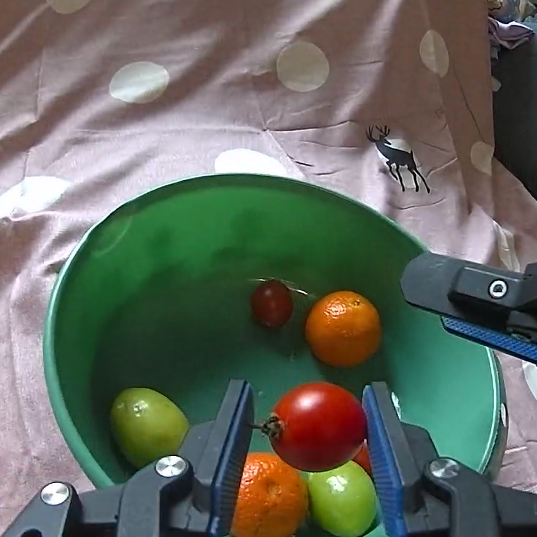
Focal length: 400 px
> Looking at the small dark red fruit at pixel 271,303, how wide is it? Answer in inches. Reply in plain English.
The physical width of the small dark red fruit at pixel 271,303 comes out to 1.0 inches.
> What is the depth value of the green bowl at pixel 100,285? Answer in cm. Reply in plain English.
The camera is separated from the green bowl at pixel 100,285 by 17.0 centimeters.
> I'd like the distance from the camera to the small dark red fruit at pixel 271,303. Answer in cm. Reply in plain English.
The depth of the small dark red fruit at pixel 271,303 is 23.7 centimeters.
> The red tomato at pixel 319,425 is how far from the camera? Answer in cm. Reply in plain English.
Seen from the camera, the red tomato at pixel 319,425 lies at a depth of 10.6 centimeters.
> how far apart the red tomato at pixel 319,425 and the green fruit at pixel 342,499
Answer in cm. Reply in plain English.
Taking depth into account, the red tomato at pixel 319,425 and the green fruit at pixel 342,499 are 7.6 centimeters apart.
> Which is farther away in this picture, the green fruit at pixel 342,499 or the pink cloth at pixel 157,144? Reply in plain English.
Measured from the camera, the farther of the green fruit at pixel 342,499 and the pink cloth at pixel 157,144 is the pink cloth.
